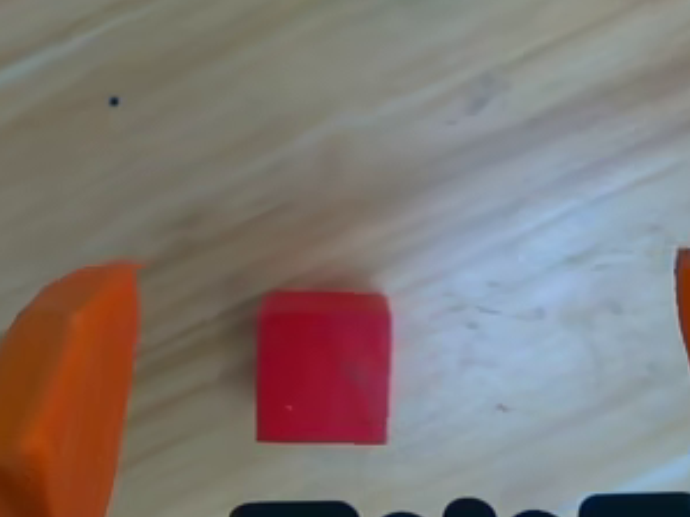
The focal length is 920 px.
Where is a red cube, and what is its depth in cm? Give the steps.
Location: (323, 365)
Edge pixels: (255, 367), (390, 367)
Apparent span = 390 − 255 = 135 px
Real span ≈ 3.9 cm
Distance = focal length × real span / apparent span = 920 × 3.9 / 135 = 26.6 cm
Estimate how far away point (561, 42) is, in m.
0.305
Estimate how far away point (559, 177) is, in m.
0.309
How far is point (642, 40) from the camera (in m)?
0.306
